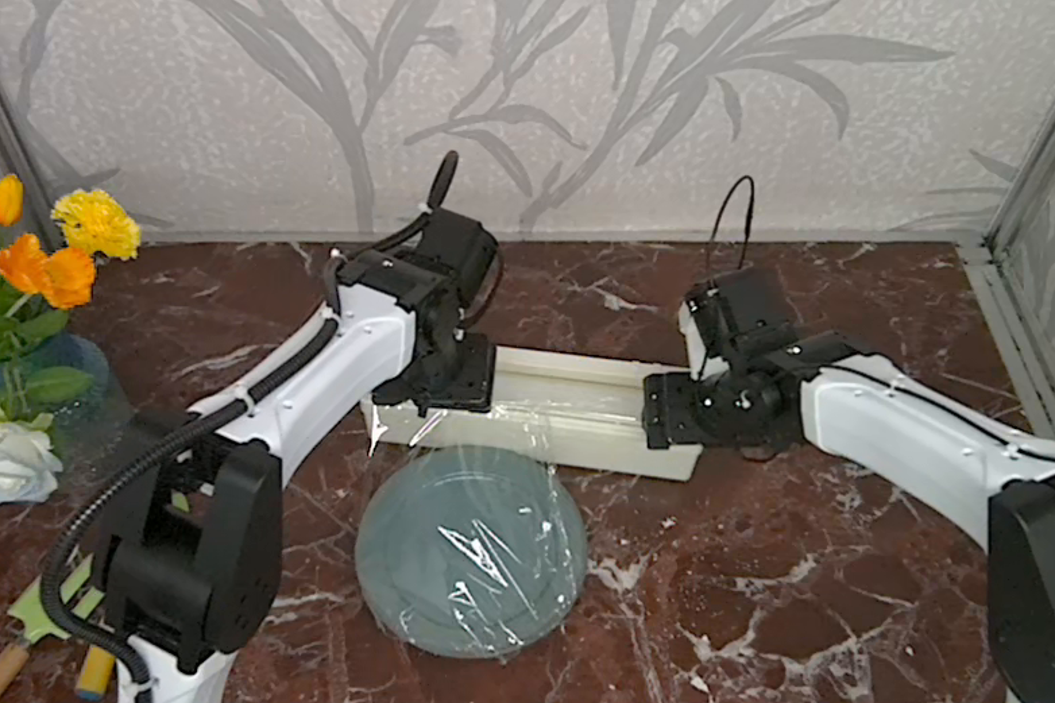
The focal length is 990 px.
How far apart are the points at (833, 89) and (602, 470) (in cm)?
50.4
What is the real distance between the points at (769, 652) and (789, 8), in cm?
64.6
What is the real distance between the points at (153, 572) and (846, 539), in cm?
68.6
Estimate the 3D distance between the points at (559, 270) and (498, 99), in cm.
22.0
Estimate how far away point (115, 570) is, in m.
0.565
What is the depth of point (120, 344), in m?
1.139
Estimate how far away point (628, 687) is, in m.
0.882
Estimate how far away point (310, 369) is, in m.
0.621
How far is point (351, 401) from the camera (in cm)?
66.2
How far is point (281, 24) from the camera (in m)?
1.043
